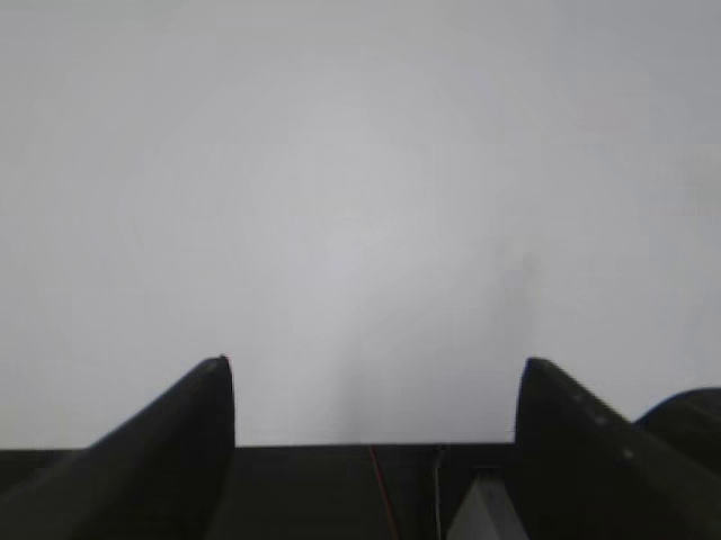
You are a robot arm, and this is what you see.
The z-distance from the camera to point (701,315) is 27.4 cm.
The distance between the lens and point (177,419) is 9.1 cm.
From the camera's viewpoint, the closer of point (621,428) and point (586,347) is point (621,428).
